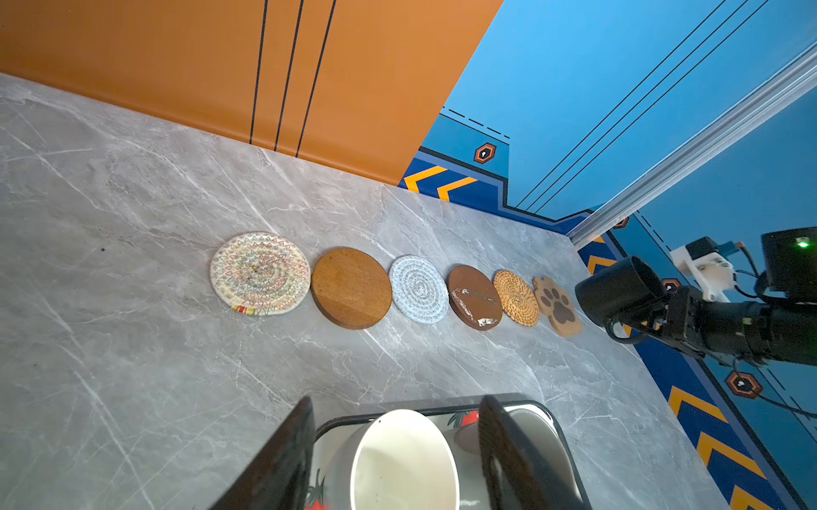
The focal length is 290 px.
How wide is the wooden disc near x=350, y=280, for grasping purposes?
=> Approximately 10.7cm.
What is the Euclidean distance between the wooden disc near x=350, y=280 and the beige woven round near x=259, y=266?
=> Approximately 10.9cm.
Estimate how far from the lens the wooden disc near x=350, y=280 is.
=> Approximately 37.7cm.
